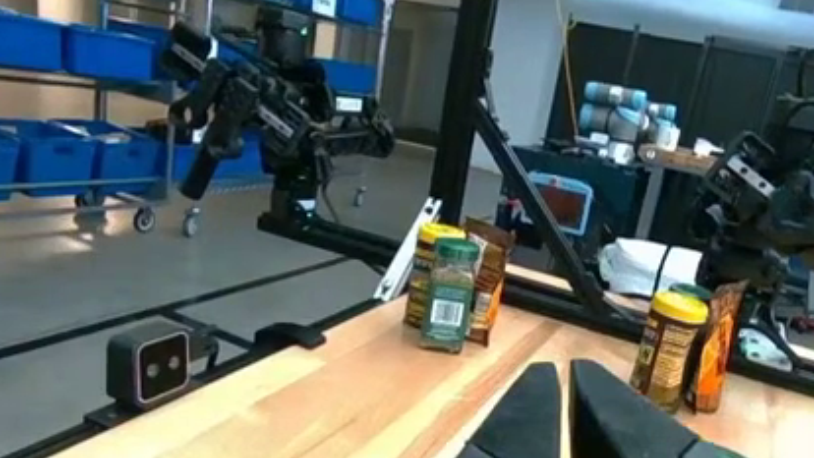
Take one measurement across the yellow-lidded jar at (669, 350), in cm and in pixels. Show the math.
Physical size ~ 4.2 cm
Edges: (641, 341), (688, 356)
Apparent size = sqrt((688 - 641)**2 + (356 - 341)**2) = 49 px
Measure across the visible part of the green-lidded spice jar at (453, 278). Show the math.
Physical size ~ 10.9 cm
Edges: (441, 348), (460, 238)
Apparent size = sqrt((460 - 441)**2 + (348 - 238)**2) = 112 px
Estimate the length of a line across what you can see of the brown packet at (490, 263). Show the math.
Physical size ~ 10.5 cm
Edges: (489, 224), (492, 326)
Apparent size = sqrt((492 - 489)**2 + (326 - 224)**2) = 102 px
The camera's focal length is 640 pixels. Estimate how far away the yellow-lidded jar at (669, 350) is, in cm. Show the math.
Distance from the camera = focal length * physical size / apparent size = 640 * 4.2 / 49 = 54.9 cm
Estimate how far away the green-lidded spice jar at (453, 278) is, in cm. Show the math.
Distance from the camera = focal length * physical size / apparent size = 640 * 10.9 / 112 = 62.3 cm
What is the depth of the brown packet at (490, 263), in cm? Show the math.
Distance from the camera = focal length * physical size / apparent size = 640 * 10.5 / 102 = 65.9 cm
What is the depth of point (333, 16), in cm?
402.2
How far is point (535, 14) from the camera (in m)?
4.877
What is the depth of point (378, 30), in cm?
448.1
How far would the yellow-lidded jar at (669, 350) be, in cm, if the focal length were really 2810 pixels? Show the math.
Distance from the camera = focal length * physical size / apparent size = 2810 * 4.2 / 49 = 240.9 cm
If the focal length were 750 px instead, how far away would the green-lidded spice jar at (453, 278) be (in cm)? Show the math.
Distance from the camera = focal length * physical size / apparent size = 750 * 10.9 / 112 = 73.0 cm
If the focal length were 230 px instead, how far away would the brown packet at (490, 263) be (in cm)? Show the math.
Distance from the camera = focal length * physical size / apparent size = 230 * 10.5 / 102 = 23.7 cm
